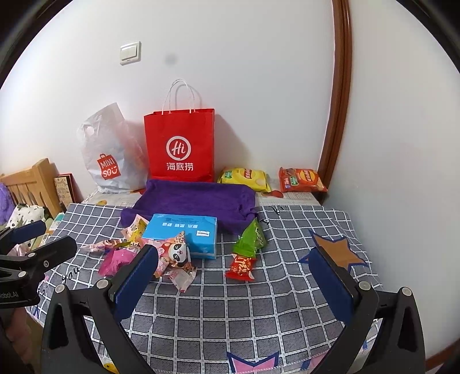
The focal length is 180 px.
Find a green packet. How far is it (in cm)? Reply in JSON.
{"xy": [251, 240], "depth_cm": 35.1}
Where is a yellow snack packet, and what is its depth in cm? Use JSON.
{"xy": [254, 179], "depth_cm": 63.5}
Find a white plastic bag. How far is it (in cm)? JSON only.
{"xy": [112, 155], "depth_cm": 48.7}
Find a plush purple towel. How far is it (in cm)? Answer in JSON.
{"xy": [230, 203], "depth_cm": 54.5}
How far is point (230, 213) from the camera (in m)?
0.50
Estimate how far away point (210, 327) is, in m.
0.23
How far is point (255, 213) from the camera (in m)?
0.46
